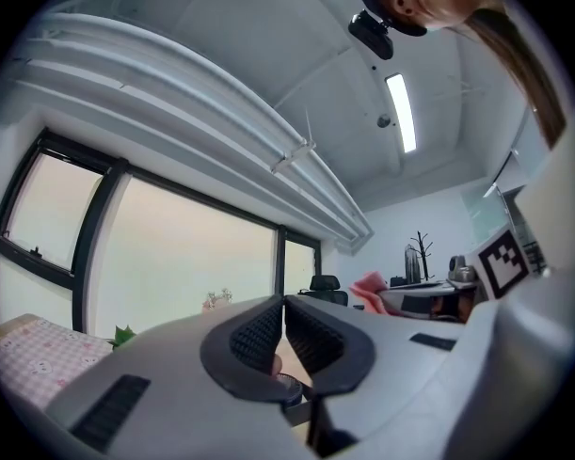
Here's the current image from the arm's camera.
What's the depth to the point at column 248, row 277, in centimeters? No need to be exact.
136cm.
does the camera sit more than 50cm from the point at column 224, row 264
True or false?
True.
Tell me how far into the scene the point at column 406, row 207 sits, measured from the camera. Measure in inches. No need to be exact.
94in.
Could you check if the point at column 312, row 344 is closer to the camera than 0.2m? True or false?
True.
